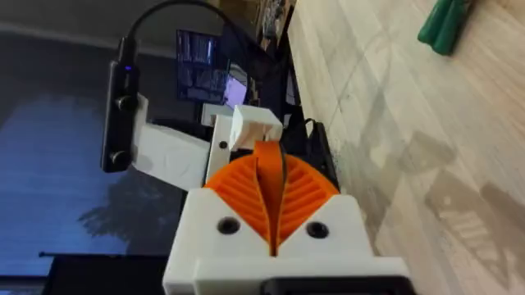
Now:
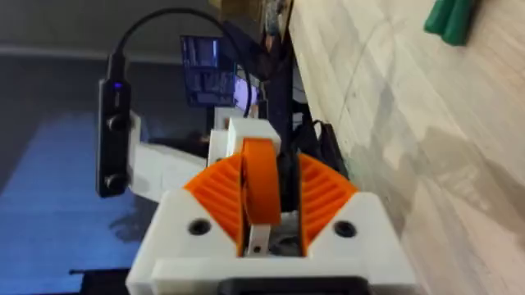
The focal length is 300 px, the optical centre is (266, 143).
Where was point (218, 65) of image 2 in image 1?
[212, 63]
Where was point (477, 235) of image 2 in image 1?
[450, 222]
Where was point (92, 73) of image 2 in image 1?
[82, 58]
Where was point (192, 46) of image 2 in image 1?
[187, 41]
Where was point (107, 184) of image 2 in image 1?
[112, 160]
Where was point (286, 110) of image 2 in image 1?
[279, 108]
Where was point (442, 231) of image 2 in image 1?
[420, 220]
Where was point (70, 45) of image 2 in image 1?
[60, 28]
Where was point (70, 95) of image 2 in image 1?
[57, 78]
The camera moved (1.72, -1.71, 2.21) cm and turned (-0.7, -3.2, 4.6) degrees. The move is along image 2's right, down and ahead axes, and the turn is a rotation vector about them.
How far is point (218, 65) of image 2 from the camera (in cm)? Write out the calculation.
In image 1: (212, 63)
Lens distortion: small
Without the rotation = (212, 63) rotated by (0.7, 3.2, -4.6) degrees = (223, 64)
Disparity in x = 223 - 218 = 5 px, too small to triangulate
Estimated depth: about 143.6 cm
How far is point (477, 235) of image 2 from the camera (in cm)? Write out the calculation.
In image 1: (450, 222)
Lens distortion: small
Without the rotation = (450, 222) rotated by (0.7, 3.2, -4.6) degrees = (479, 205)
Disparity in y = 205 - 235 = -30 px
Pixels from centre = 205 - 143 = 62 px
Depth = (focal length * move down - pixels from centre * move ahead) / disparity = (300 * (-1.71) - 62 * 2.21) / (-30) = (-513 - 137.02) / (-30) = -650.02 / (-30) = 21.7 cm
